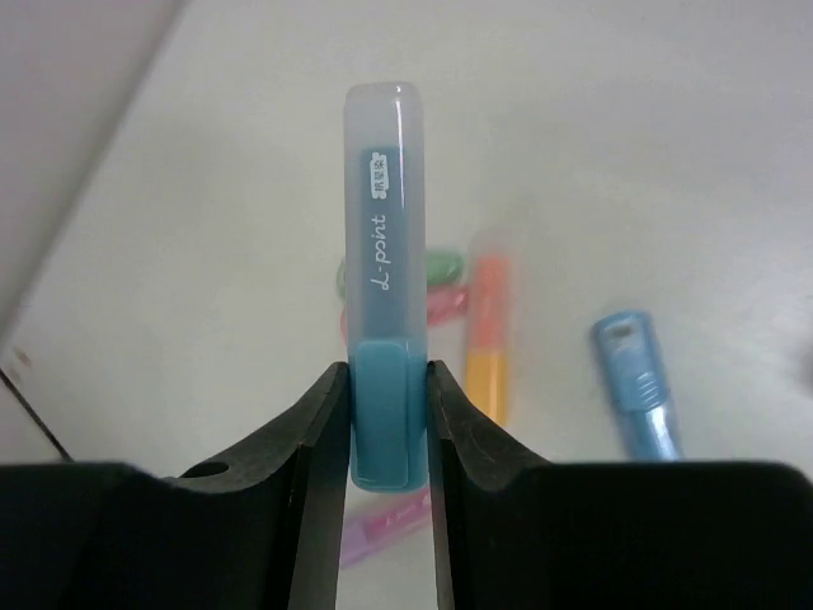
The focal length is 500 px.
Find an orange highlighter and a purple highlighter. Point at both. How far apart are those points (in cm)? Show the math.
Orange highlighter: pixel (487, 350), depth ~ 26.9 cm
Purple highlighter: pixel (371, 533), depth ~ 27.5 cm
Gap across the image ~ 11.9 cm
Depth gap = 27.5 - 26.9 = 0.6 cm
Distance = sqrt(gap across the image**2 + depth gap**2) = sqrt(11.9**2 + 0.6**2) = 11.9 cm
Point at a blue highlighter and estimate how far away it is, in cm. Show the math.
Position in the image: (385, 225)
Edges: (383, 83), (388, 491)
Apparent size = sqrt((388 - 383)**2 + (491 - 83)**2) = 408 px
Real size ~ 11.2 cm
Depth = focal length * real size / apparent size = 500 * 11.2 / 408 = 13.7 cm
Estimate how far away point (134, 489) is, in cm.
3.7
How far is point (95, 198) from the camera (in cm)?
48.7
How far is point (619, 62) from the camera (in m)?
0.291
